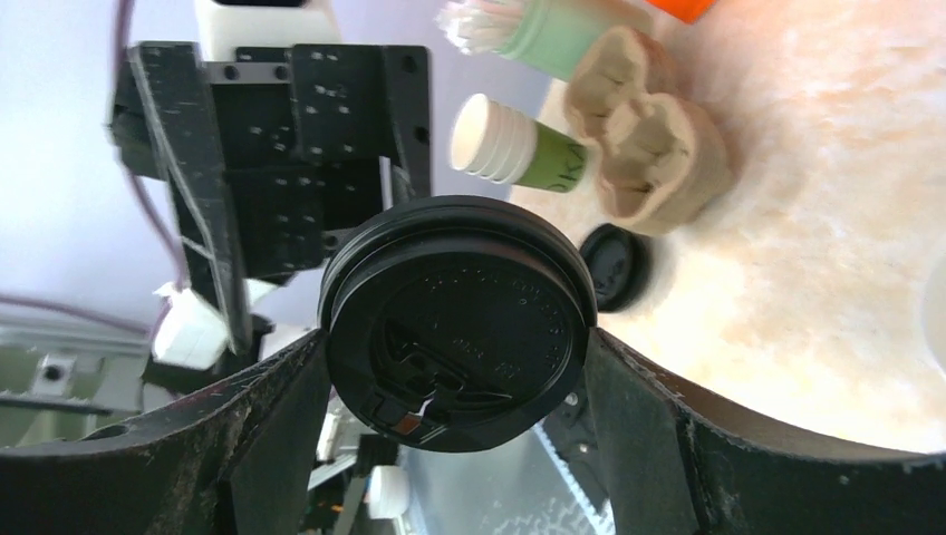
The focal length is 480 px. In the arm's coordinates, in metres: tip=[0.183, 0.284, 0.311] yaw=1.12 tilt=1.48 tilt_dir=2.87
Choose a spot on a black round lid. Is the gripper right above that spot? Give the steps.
Black round lid: pixel (616, 255)
Spot straight below the gripper: (460, 337)
Error right in the picture ≈ -0.177 m (measured parallel to the ground, though from here the point appears right of the landing spot)
Error up in the picture ≈ 0.195 m
Picture right, in the arm's axes = (cos(yaw), sin(yaw)) = (cos(1.12), sin(1.12)) = (0.436, 0.900)
Picture up, in the arm's axes = (-sin(yaw), cos(yaw)) = (-0.900, 0.436)
Move = error right × picture right + error up × picture up = -0.177 × (0.436, 0.900) + 0.195 × (-0.900, 0.436) = (-0.253, -0.074) m
Goal = tip + move = (0.183, 0.284) + (-0.253, -0.074) = (-0.070, 0.210) m
Distance to move = √((-0.253)² + (-0.074)²) = 0.264 m
Lined up (within 0.02 m)? 0.264 ≥ 0.02, so no
